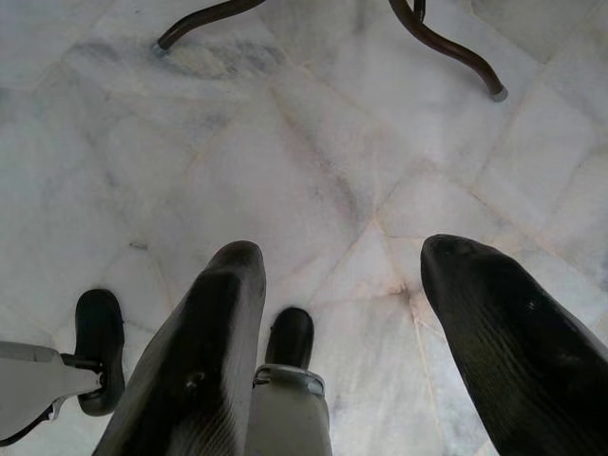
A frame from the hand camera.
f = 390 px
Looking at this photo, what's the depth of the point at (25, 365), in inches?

16.0

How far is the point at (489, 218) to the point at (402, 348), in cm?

27.6

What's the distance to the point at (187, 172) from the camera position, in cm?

66.7

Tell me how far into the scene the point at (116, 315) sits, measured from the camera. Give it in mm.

620

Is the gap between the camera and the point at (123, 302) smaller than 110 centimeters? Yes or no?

yes

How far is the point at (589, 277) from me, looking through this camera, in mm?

674

